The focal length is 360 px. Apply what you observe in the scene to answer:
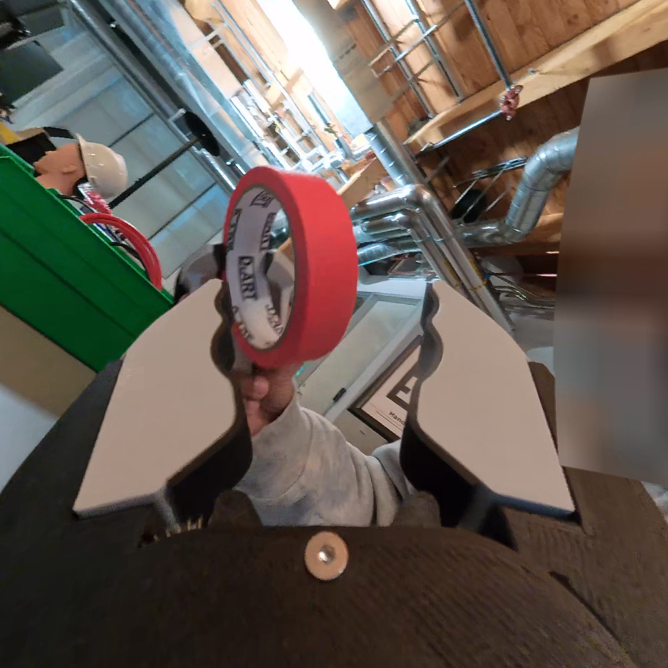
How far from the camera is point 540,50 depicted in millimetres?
2188

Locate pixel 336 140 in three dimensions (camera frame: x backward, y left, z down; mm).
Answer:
(-2912, -33, -1626)

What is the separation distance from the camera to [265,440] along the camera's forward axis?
306mm

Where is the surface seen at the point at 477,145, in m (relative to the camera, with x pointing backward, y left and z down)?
(-3.043, -1.259, -1.649)

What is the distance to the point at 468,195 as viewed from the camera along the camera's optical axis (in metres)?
3.278

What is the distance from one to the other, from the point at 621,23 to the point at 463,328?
2588 millimetres

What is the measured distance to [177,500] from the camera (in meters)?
0.065

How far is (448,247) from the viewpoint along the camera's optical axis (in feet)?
9.138

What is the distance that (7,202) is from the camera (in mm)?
301

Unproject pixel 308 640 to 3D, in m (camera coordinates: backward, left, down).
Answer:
(-0.045, 0.003, 0.036)

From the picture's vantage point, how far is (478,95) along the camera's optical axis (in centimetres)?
257.6

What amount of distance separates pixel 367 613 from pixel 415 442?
32 millimetres

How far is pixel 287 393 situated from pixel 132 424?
0.227m

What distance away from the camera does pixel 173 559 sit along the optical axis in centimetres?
5.2

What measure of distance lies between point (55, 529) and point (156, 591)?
2.3cm

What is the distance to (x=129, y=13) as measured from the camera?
410.3 centimetres

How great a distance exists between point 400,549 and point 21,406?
0.273 metres
